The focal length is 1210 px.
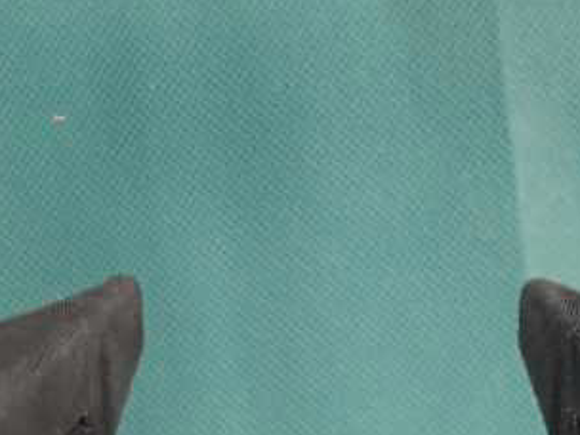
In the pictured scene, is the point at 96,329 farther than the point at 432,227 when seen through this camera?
No

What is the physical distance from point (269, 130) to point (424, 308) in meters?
0.046

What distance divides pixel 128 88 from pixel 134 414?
63 mm

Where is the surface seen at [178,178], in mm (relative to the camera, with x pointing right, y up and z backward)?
(-22, 8, -236)

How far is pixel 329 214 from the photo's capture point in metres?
0.236

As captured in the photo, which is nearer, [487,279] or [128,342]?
[128,342]

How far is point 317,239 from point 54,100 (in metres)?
0.058

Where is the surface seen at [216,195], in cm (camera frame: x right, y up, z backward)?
(-1.4, 0.4, -23.6)

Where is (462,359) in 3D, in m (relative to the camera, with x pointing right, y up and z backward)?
(0.034, -0.028, -0.235)

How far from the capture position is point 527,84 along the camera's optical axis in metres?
0.235

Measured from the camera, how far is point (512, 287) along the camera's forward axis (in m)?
0.235

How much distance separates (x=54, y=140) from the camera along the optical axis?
236 millimetres

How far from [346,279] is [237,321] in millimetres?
23

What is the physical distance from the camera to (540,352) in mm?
150

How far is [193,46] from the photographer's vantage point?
0.775 ft

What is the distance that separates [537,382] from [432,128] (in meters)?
0.090

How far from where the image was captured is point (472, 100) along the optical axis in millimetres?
235

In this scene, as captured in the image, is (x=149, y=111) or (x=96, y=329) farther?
(x=149, y=111)

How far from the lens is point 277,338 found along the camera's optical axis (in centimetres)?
23.5

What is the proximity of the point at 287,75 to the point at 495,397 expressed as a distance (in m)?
0.074

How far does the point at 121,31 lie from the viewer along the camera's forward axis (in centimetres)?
23.7
